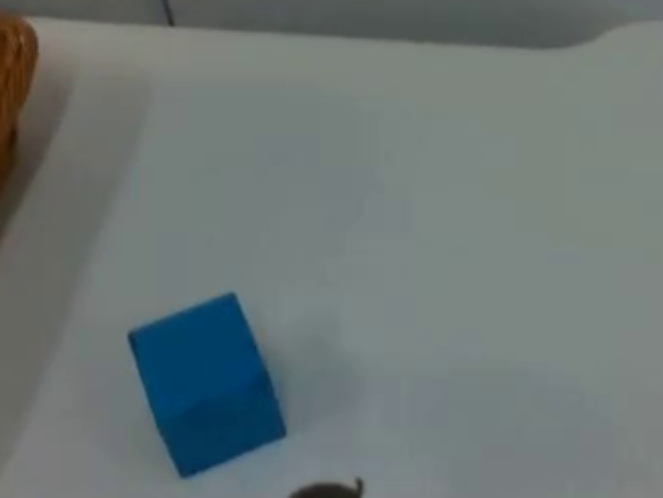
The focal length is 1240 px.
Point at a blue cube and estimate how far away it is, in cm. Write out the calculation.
Location: (210, 397)
Endpoints: (178, 314), (235, 455)
Span in the image = √((235 − 178)² + (455 − 314)²) = 152 px
Physical span ≈ 6.6 cm
Depth = focal length × physical span / span in the image = 1240 × 6.6 / 152 = 53.8 cm
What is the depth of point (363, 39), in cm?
71.4
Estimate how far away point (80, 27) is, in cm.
73.9
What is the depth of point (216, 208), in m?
0.640
